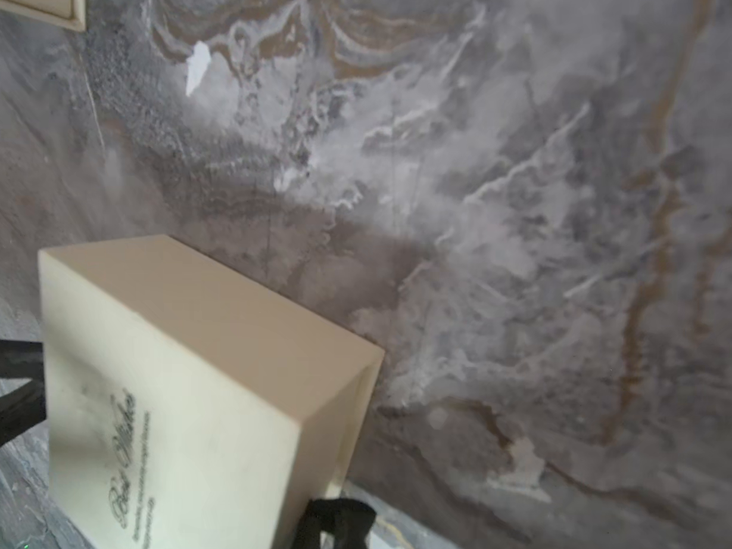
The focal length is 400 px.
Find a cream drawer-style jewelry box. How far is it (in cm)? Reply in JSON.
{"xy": [208, 387], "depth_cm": 7.4}
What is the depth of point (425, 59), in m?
0.075
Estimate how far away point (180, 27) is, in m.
0.105
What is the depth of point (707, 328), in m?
0.062
